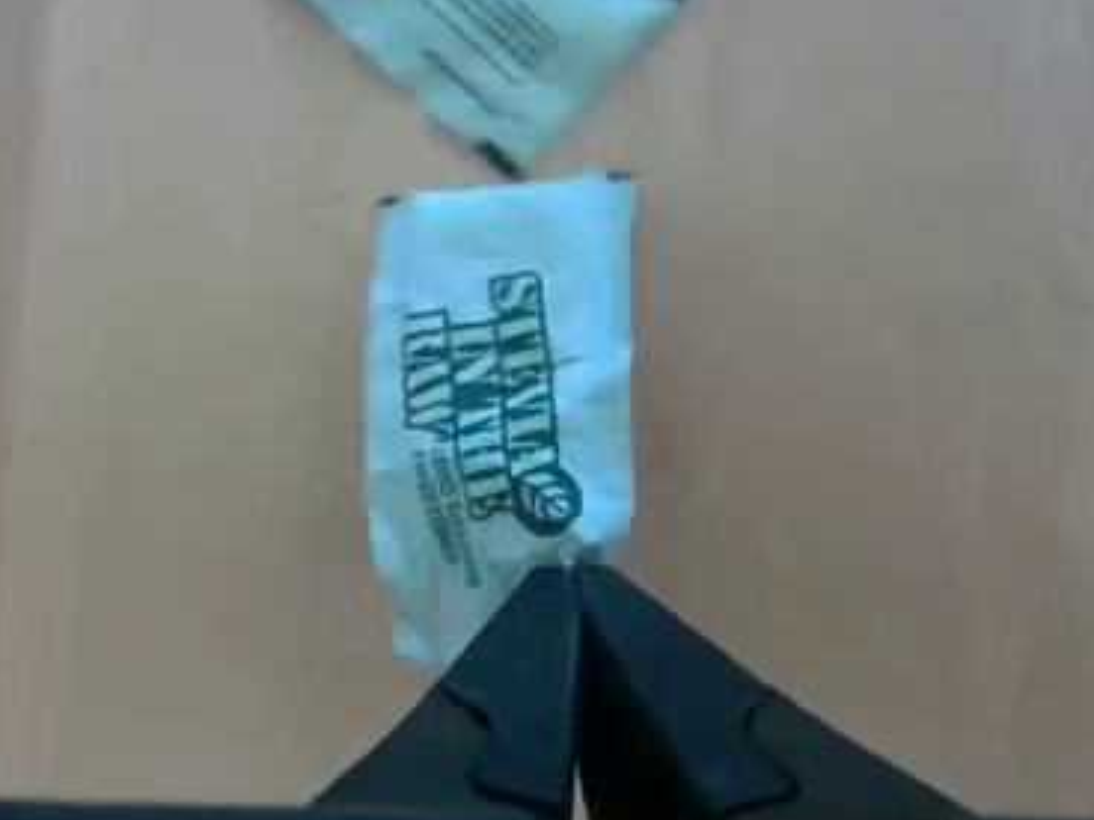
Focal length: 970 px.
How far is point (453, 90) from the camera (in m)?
0.126
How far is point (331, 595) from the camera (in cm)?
13.1
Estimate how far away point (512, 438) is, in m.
0.114
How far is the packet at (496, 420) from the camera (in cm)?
11.9
